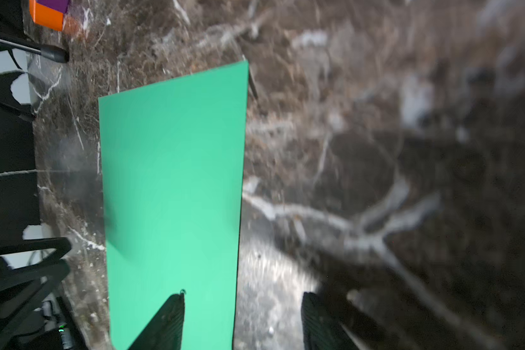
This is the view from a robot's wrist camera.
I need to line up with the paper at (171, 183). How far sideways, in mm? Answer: 52 millimetres left
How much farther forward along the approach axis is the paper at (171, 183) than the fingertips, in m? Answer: approximately 0.083 metres
